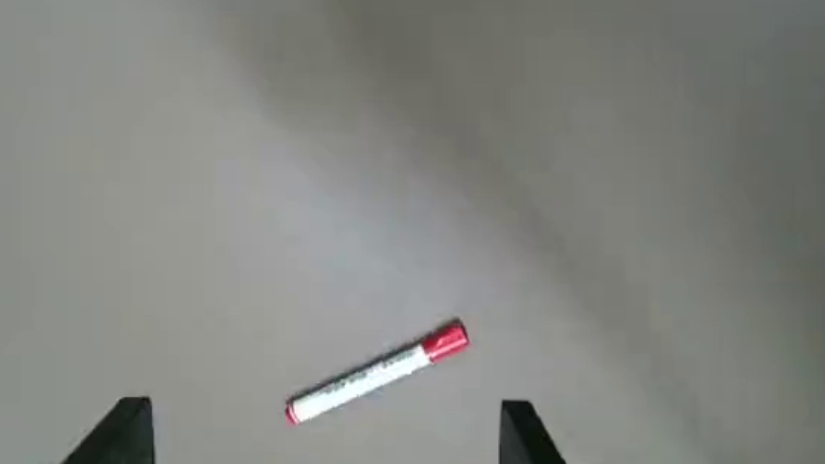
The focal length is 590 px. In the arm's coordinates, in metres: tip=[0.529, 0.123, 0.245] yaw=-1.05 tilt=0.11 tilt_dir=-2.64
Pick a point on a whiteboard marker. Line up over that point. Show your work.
Whiteboard marker: pixel (452, 338)
Where the gripper would land: (355, 205)
Error right in the image ≈ 0.067 m
Error up in the image ≈ -0.097 m
Image right, in the arm's axes = (cos(yaw), sin(yaw)) = (cos(-1.05), sin(-1.05)) = (0.498, -0.867)
Image up, in the arm's axes = (-sin(yaw), cos(yaw)) = (0.867, 0.498)
Move = error right · image right + error up · image up = 0.067 · (0.498, -0.867) + (-0.097) · (0.867, 0.498) = (-0.051, -0.106) m
Goal = tip + move = (0.529, 0.123) + (-0.051, -0.106) = (0.478, 0.017) m
Distance to move = √((-0.051)² + (-0.106)²) = 0.118 m
Already lined up (within 0.02 m)? 0.118 ≥ 0.02, so no
